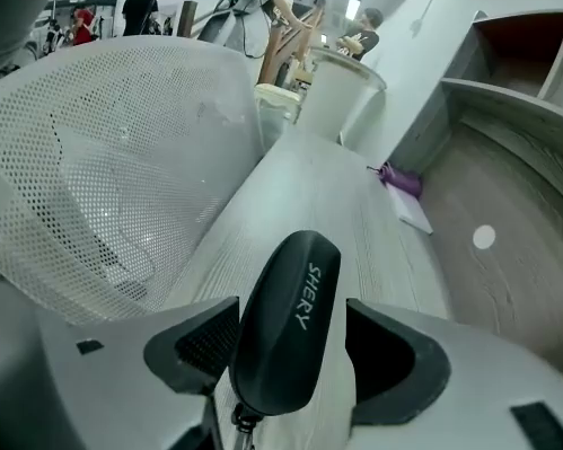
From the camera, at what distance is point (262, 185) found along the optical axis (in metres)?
0.286

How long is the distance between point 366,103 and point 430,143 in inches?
50.96

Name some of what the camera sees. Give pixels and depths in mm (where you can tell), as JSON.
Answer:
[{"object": "white mesh chair", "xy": [97, 178]}, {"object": "pale wood-grain desk", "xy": [318, 193], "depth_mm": 318}, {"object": "black glasses case", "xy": [286, 312]}]

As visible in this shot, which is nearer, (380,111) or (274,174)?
(274,174)

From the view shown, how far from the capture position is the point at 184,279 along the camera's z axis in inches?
6.42

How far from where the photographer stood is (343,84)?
0.708 meters

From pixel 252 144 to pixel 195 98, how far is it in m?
0.180

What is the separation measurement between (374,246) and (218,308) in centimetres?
26.5

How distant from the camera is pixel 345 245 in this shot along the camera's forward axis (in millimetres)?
253

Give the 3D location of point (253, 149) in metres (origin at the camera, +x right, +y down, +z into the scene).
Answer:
(-0.067, -0.175, 0.374)

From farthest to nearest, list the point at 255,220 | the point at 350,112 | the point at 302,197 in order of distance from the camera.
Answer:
the point at 350,112 > the point at 302,197 > the point at 255,220

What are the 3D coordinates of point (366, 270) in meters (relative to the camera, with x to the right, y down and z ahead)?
(0.124, 0.068, 0.232)

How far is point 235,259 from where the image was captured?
7.56 inches

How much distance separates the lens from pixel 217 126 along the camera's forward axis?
0.819ft

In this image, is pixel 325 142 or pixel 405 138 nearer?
pixel 405 138

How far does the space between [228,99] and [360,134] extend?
4.183 feet

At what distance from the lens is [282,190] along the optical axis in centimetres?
29.4

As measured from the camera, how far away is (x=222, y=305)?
0.096 m
